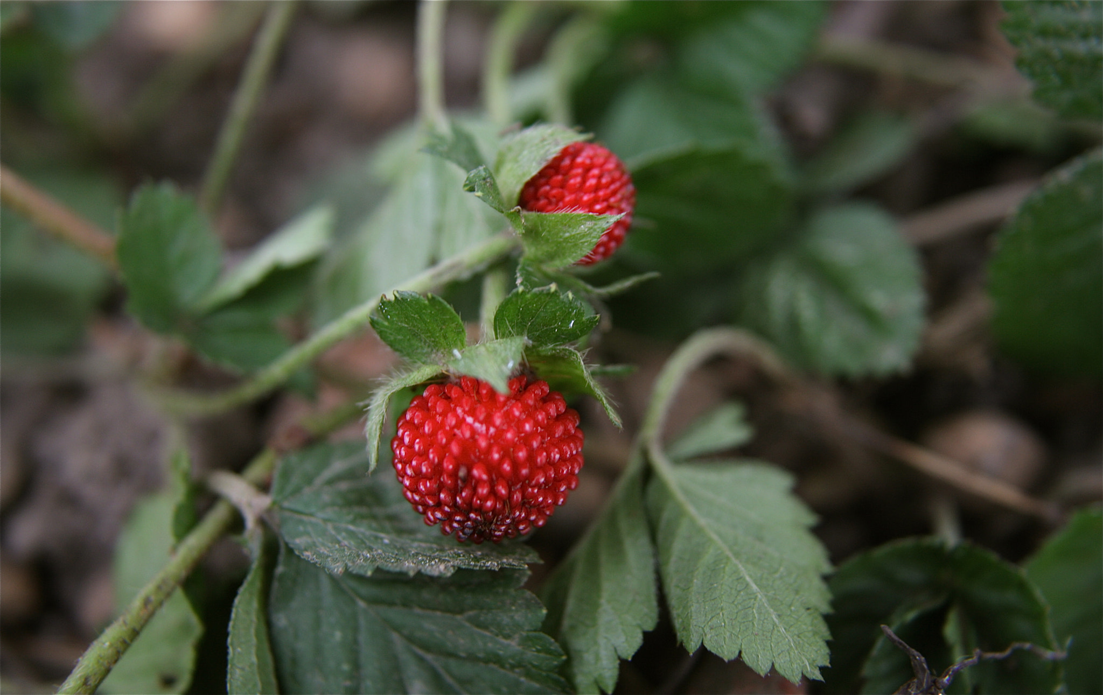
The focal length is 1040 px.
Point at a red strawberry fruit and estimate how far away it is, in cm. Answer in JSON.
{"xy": [488, 456], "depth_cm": 6.6}
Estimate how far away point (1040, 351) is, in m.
0.099
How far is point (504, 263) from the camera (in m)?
0.078
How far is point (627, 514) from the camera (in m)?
0.081
